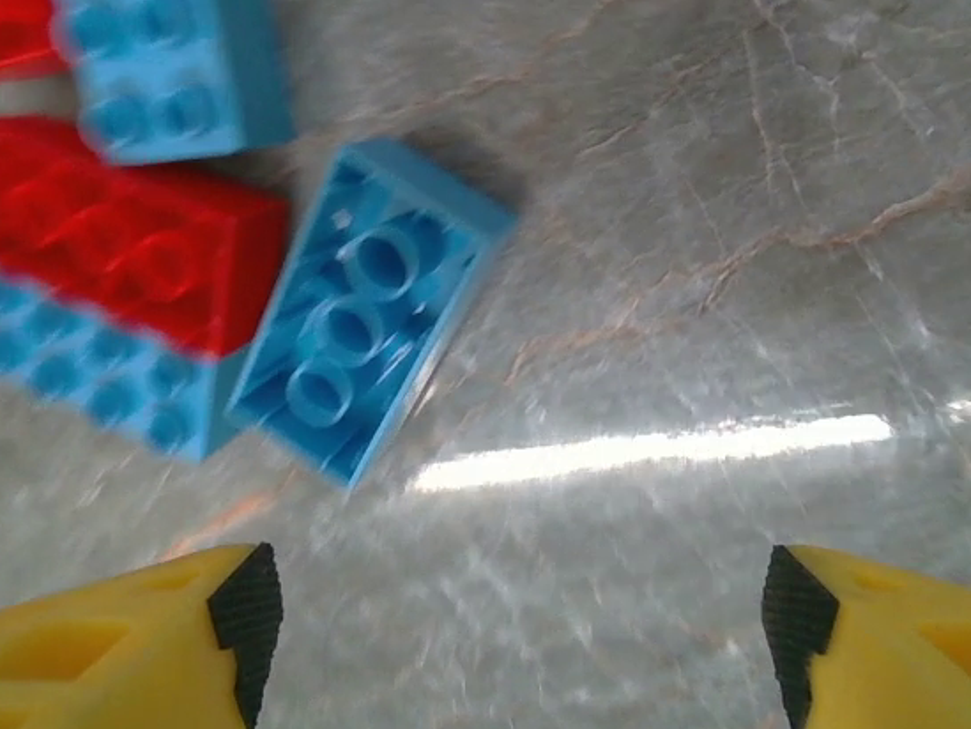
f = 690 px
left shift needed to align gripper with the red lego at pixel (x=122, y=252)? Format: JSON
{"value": true}
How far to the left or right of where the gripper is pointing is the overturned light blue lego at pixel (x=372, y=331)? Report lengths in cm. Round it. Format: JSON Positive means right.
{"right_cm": -3}
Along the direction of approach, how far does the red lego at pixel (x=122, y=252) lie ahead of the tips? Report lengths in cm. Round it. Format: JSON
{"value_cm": 7}
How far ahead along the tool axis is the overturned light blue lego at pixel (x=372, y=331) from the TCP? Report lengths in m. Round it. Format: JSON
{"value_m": 0.05}
